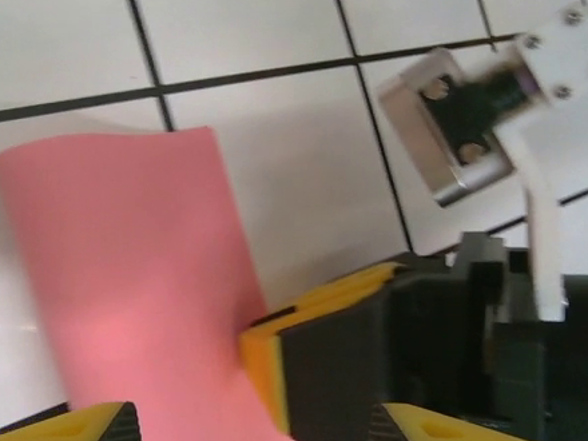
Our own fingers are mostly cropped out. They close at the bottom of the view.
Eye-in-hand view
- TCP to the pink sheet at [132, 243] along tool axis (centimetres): 10.1
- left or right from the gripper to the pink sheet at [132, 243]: left
